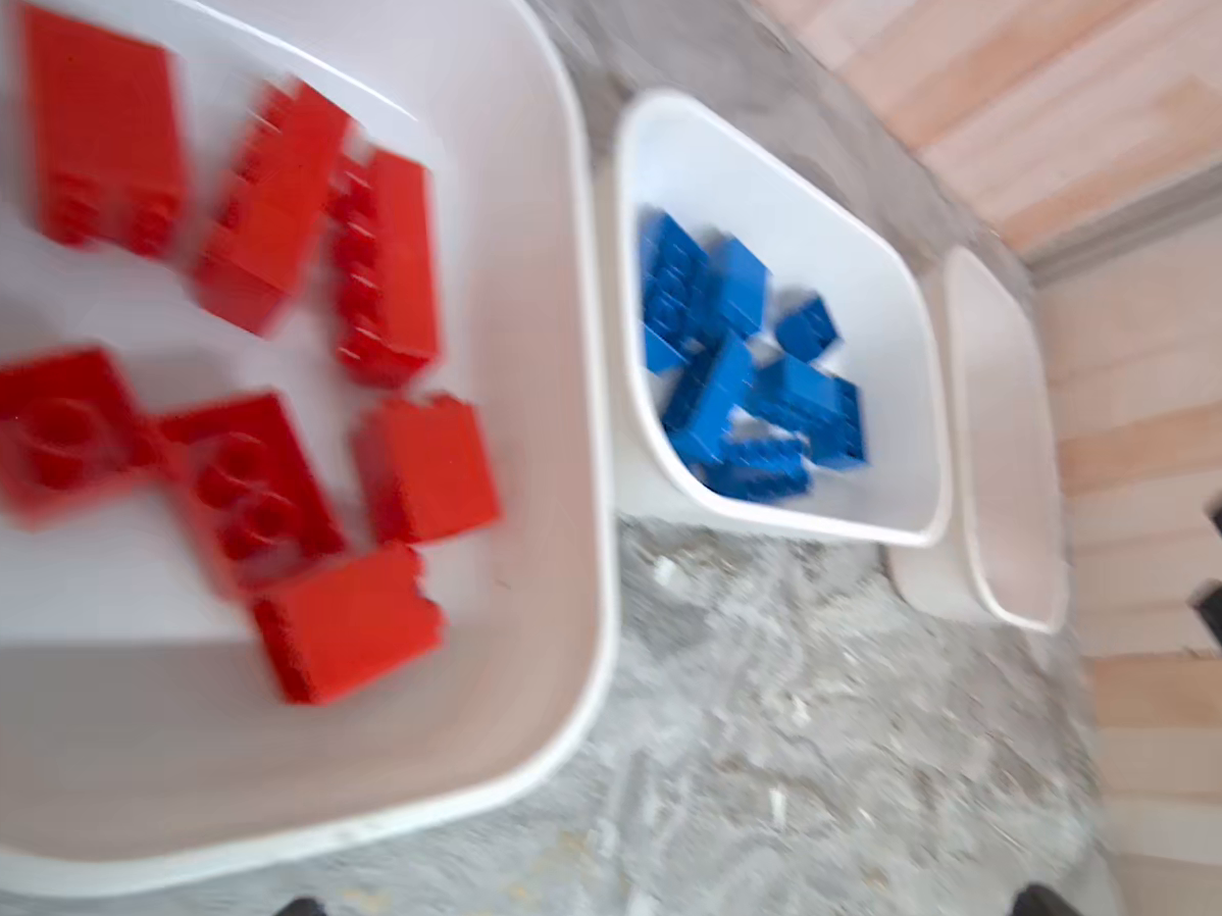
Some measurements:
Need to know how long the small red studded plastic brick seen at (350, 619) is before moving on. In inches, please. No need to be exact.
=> 2 in
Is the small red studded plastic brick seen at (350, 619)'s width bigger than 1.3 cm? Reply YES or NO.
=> YES
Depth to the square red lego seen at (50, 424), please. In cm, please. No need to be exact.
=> 16 cm
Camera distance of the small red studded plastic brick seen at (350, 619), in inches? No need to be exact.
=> 7 in
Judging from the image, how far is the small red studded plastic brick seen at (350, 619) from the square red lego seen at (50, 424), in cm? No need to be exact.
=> 8 cm
